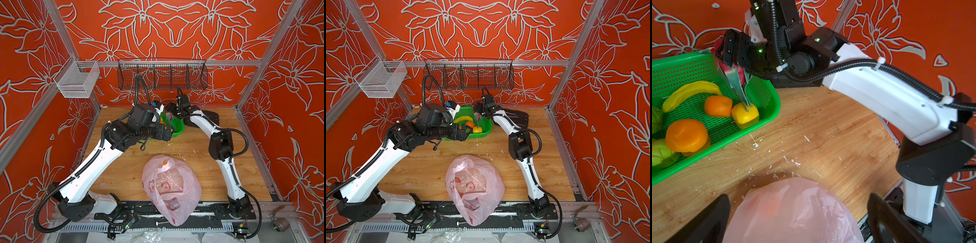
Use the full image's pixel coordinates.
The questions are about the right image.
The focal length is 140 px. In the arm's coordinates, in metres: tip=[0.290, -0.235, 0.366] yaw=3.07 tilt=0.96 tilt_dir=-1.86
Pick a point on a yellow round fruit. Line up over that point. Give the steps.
Yellow round fruit: at (745, 115)
Spot straight below the gripper: (759, 197)
Gap right in the image ≈ -0.065 m
Gap up in the image ≈ 0.190 m
Image right, in the arm's axes = (cos(yaw), sin(yaw)) = (cos(3.07), sin(3.07)) = (-0.997, 0.072)
Image up, in the arm's axes = (-sin(yaw), cos(yaw)) = (-0.072, -0.997)
Move = gap right × image right + gap up × image up = -0.065 × (-0.997, 0.072) + 0.190 × (-0.072, -0.997) = (0.051, -0.194) m
Goal = tip + move = (0.290, -0.235) + (0.051, -0.194) = (0.341, -0.429) m
Distance to move = √(0.051² + (-0.194)²) = 0.201 m
Lined up to begin with (within 0.02 m)? 0.201 ≥ 0.02, so no
